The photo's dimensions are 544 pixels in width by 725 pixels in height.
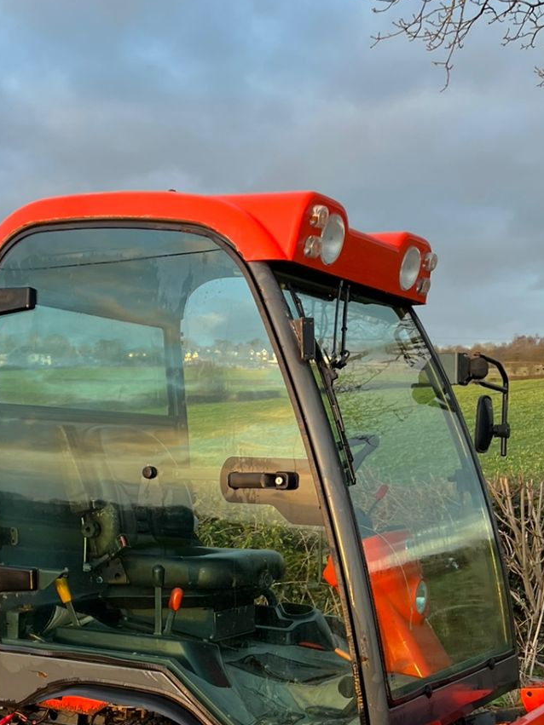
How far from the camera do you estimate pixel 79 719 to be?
12.8 feet

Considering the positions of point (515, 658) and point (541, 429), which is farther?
point (541, 429)

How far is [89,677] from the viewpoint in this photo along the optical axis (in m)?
3.68

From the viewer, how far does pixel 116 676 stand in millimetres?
3637

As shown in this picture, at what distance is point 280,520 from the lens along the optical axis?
358cm

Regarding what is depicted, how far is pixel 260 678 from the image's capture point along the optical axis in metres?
3.69

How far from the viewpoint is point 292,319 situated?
135 inches

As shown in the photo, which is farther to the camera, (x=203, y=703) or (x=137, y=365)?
(x=137, y=365)

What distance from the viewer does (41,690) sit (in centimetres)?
381

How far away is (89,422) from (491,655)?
63.6 inches

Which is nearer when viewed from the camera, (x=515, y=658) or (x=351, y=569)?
(x=351, y=569)

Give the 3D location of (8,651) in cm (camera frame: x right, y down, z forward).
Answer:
(-92, 100, 390)

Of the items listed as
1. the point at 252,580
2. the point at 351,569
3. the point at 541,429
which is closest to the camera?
the point at 351,569

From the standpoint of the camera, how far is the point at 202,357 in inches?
153

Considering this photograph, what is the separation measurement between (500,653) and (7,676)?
1730 mm

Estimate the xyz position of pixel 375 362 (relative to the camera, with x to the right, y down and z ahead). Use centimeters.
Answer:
(34, 1, 385)

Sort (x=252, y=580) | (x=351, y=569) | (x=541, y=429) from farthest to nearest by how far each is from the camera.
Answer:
(x=541, y=429), (x=252, y=580), (x=351, y=569)

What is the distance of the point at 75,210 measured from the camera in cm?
387

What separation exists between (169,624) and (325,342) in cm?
111

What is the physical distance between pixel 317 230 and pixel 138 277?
71cm

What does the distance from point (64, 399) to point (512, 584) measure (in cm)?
432

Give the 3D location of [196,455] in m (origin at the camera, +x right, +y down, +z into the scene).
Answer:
(-0.26, 0.32, 3.93)

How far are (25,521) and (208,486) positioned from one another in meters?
0.67
